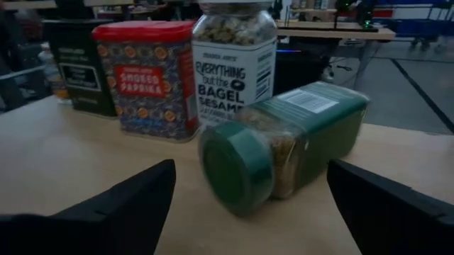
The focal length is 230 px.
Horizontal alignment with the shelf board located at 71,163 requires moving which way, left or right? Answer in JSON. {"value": "left"}
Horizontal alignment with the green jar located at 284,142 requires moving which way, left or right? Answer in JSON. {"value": "right"}
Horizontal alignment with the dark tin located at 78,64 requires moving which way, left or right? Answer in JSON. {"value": "left"}
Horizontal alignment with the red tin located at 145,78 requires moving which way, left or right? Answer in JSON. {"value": "left"}
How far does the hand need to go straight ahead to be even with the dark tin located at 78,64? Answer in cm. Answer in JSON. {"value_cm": 10.4}
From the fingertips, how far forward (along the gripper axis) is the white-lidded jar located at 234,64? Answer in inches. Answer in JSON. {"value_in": 1.4}
